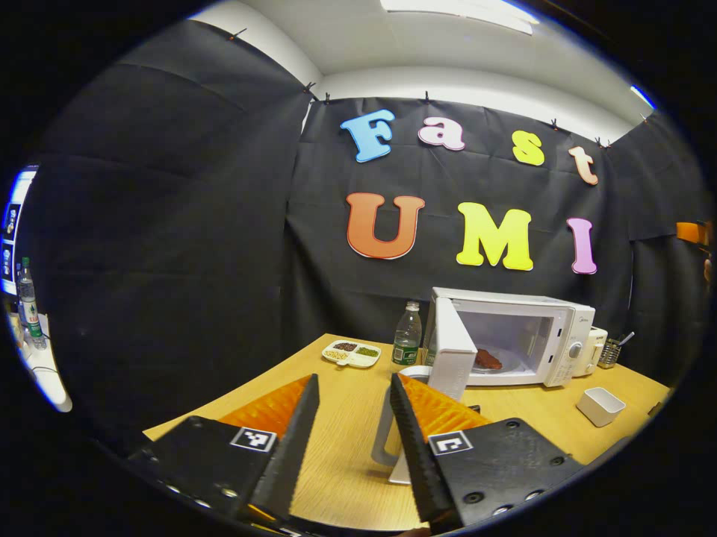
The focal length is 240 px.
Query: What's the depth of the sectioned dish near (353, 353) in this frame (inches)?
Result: 23.6 in
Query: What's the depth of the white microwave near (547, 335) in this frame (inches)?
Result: 15.3 in
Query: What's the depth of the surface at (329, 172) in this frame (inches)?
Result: 37.0 in
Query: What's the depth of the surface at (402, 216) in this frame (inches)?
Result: 35.3 in
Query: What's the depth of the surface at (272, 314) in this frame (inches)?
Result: 33.5 in
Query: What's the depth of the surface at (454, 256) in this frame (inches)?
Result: 33.7 in
